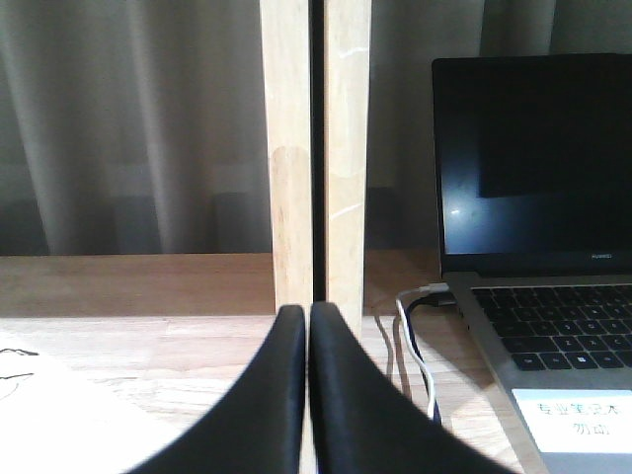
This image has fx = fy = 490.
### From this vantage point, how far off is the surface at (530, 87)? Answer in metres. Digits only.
0.467

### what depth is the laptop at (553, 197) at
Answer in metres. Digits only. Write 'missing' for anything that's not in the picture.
0.463

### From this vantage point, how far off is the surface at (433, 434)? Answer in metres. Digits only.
0.067

